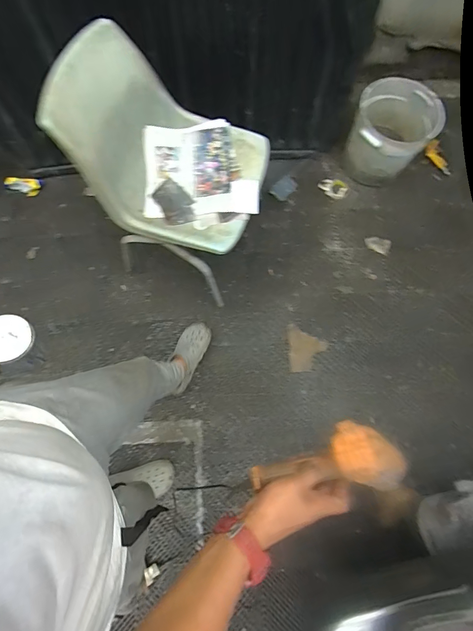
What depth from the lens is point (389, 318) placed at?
141.6 cm

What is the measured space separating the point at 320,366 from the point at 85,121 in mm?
1110

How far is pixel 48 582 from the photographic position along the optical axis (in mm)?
269

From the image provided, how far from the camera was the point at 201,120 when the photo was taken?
114.6 centimetres

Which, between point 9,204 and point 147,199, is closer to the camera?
point 147,199

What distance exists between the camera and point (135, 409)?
0.809m

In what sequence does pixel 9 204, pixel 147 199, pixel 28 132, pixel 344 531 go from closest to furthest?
1. pixel 147 199
2. pixel 344 531
3. pixel 28 132
4. pixel 9 204

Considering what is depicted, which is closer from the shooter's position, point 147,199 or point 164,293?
point 147,199

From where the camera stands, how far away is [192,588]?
361mm

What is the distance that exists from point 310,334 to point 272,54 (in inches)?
40.96

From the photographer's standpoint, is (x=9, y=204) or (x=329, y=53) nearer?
(x=329, y=53)

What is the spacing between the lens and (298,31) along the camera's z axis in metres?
1.171

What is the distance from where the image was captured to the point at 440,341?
4.490 feet

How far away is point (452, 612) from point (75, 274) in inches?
59.26

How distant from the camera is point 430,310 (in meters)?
1.410

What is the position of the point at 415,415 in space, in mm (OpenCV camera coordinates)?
(681, 381, 1324)

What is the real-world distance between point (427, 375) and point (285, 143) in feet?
3.724

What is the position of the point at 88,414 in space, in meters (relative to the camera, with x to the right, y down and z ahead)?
(-0.251, 0.168, 0.590)

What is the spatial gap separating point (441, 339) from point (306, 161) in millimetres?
948

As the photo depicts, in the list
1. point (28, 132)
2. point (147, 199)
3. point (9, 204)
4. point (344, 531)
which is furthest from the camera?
point (9, 204)

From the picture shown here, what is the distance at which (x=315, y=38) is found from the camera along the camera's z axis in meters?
1.181

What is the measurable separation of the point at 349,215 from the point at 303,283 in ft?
1.216

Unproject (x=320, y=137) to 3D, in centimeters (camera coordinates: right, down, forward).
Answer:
(36.9, -78.6, 154.0)
